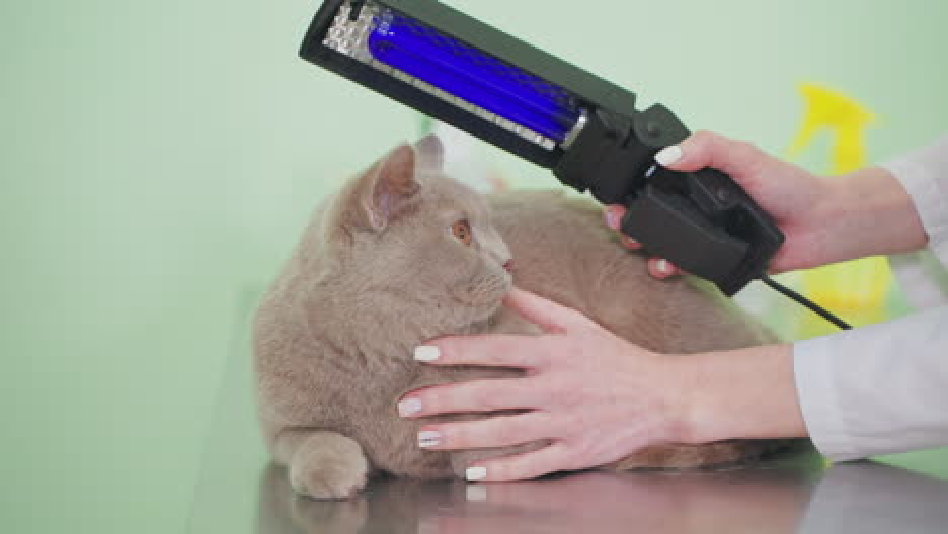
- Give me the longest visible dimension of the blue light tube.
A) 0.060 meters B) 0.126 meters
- B
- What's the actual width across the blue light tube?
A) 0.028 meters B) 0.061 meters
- A
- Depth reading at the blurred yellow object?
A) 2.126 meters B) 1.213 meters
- B
